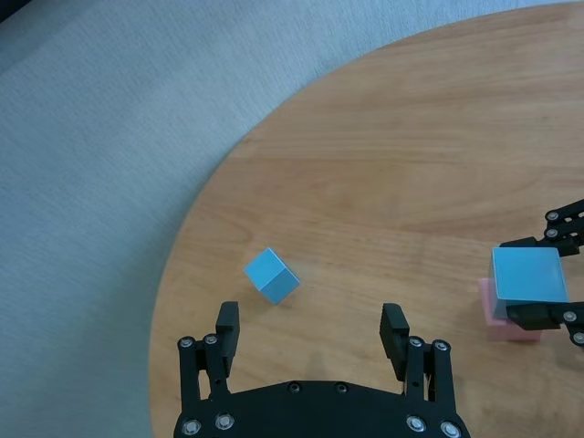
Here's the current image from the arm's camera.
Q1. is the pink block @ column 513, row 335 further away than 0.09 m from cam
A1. Yep.

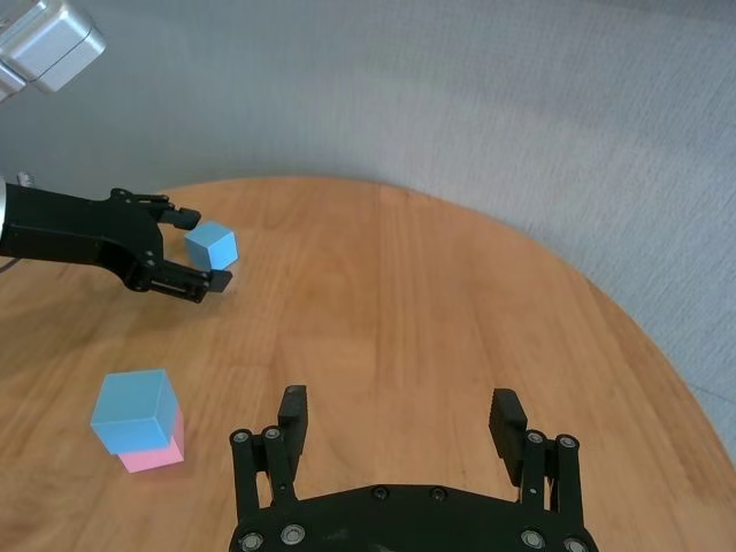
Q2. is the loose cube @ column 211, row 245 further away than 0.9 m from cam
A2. Nope.

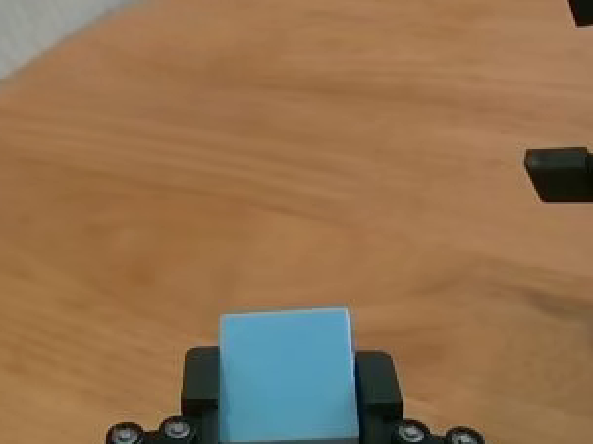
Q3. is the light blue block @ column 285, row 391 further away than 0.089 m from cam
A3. Yep.

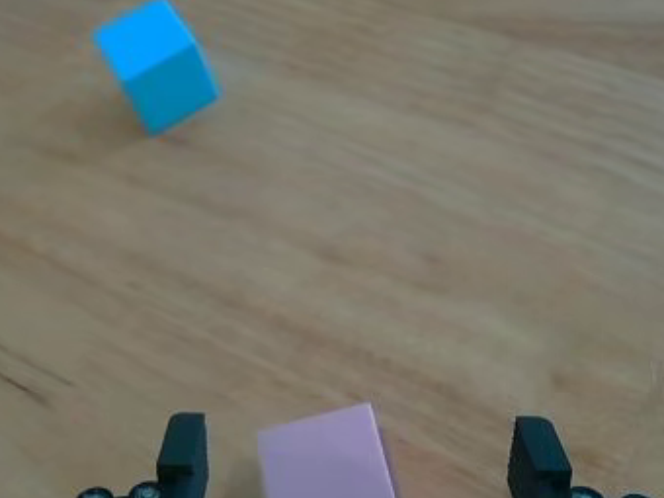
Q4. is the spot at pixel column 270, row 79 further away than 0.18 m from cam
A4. Yep.

